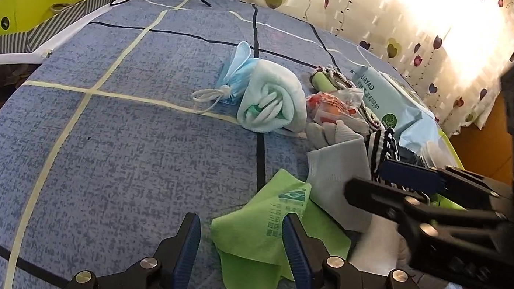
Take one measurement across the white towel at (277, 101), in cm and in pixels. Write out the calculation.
Real span ≈ 5.6 cm
Edges: (245, 90), (306, 111)
Apparent span = √((306 - 245)² + (111 - 90)²) = 65 px
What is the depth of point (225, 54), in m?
0.27
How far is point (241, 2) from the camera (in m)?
0.47
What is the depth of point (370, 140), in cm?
19.8
